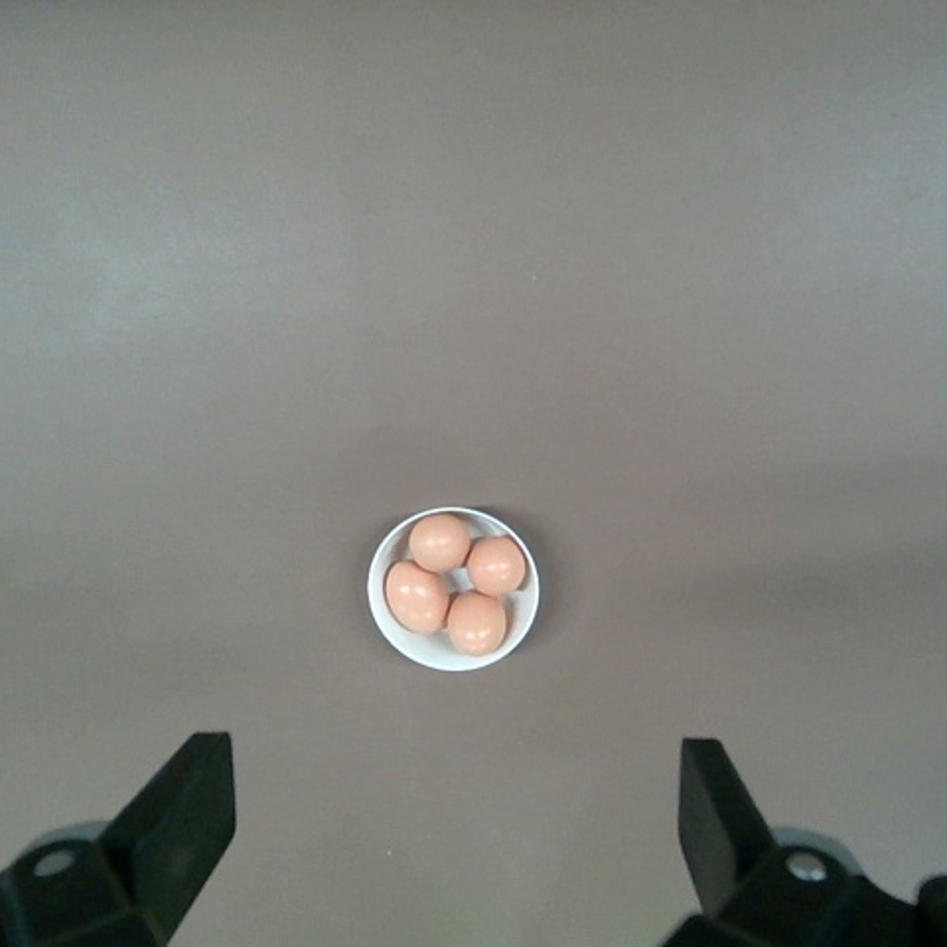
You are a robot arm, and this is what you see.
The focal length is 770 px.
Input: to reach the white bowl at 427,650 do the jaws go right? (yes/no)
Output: no
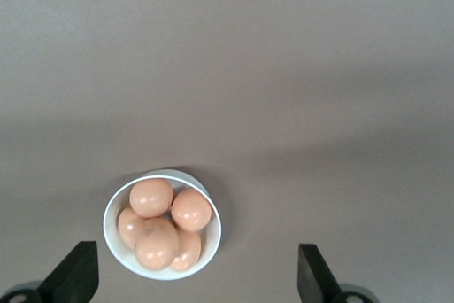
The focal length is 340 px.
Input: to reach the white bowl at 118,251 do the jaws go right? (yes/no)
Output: no
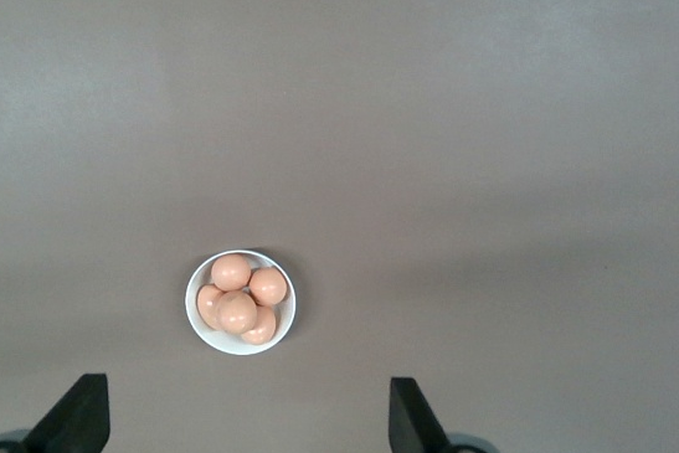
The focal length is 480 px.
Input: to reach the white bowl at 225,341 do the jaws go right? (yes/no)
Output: no
